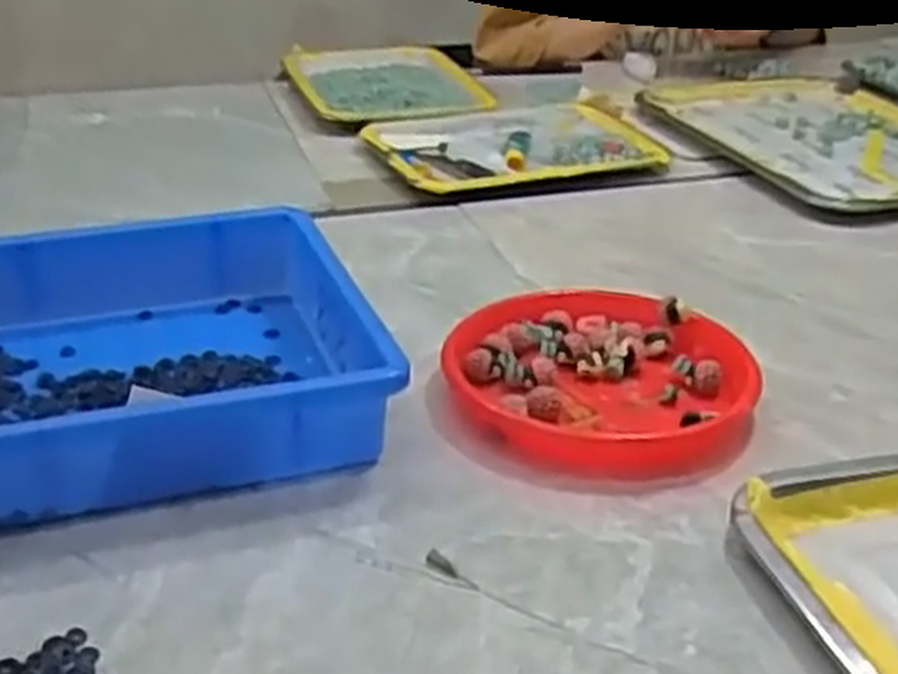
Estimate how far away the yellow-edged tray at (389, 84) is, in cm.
121.3
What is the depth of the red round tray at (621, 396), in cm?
66.3
